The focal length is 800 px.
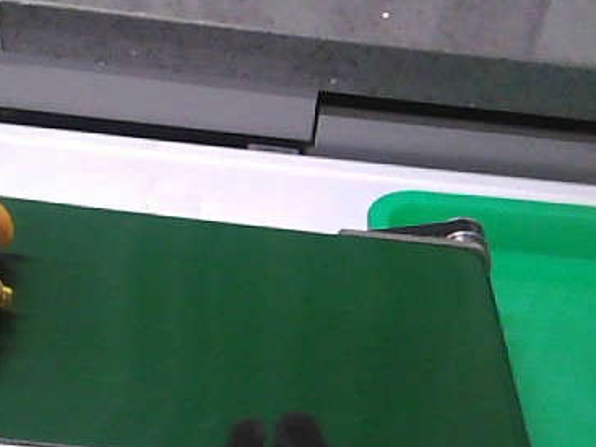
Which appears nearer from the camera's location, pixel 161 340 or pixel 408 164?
pixel 161 340

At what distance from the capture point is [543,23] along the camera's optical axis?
0.615 m

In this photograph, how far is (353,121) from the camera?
1.978 feet

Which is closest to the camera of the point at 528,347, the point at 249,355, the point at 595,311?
the point at 249,355

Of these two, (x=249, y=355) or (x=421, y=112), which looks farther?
(x=421, y=112)

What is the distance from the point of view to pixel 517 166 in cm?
62.0

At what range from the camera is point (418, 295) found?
386mm

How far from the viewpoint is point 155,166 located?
1.881ft

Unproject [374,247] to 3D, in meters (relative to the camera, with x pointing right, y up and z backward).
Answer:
(0.039, -0.013, -0.410)

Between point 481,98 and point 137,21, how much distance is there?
24.4cm

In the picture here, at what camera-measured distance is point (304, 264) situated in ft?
1.297

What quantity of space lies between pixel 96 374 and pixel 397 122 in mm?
348

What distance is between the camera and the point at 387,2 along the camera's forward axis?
61.8cm

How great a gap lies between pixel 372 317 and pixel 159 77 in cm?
28.8

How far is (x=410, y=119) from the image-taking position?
1.979ft

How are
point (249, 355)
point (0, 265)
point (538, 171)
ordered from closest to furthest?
point (249, 355) → point (0, 265) → point (538, 171)

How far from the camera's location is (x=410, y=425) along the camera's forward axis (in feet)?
1.050

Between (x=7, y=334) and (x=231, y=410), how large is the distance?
0.103 metres

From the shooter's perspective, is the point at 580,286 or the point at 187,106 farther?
the point at 187,106

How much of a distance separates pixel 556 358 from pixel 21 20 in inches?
15.99

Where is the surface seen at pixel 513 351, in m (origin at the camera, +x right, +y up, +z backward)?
(0.124, -0.074, -0.463)

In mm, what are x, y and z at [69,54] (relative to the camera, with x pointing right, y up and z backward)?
(-160, 118, -561)
